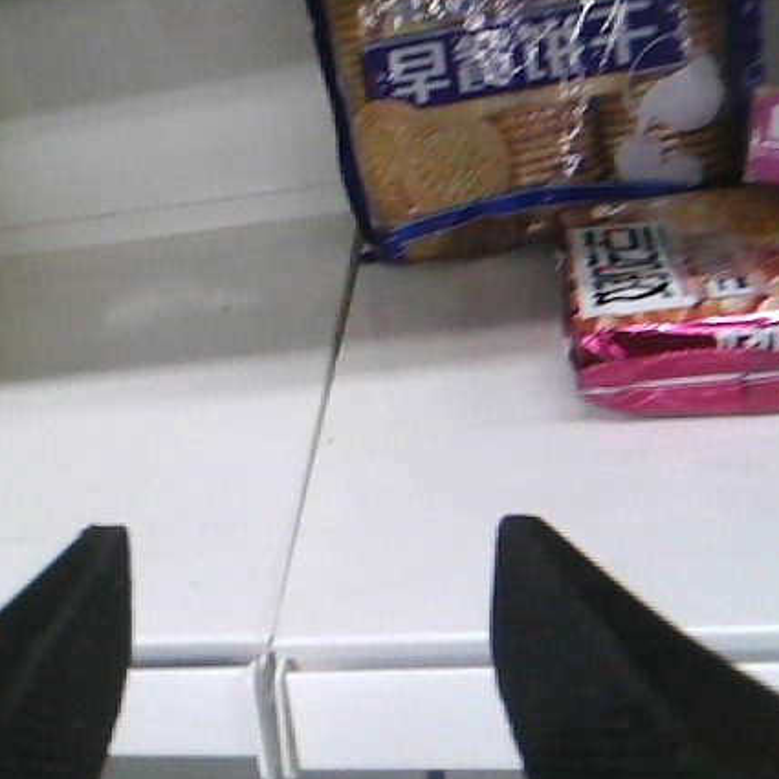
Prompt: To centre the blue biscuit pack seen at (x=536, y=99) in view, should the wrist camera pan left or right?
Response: right

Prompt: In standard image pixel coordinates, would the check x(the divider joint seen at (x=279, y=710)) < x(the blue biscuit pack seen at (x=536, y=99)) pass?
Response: yes

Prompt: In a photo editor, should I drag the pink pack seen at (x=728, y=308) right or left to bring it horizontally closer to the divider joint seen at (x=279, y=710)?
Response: left

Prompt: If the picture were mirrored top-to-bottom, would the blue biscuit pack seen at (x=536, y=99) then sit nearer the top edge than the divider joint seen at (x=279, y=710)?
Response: no

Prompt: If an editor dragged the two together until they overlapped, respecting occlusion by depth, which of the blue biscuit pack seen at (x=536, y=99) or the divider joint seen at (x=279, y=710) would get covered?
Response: the blue biscuit pack

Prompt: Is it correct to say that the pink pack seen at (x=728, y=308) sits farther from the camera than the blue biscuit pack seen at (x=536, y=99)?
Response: no

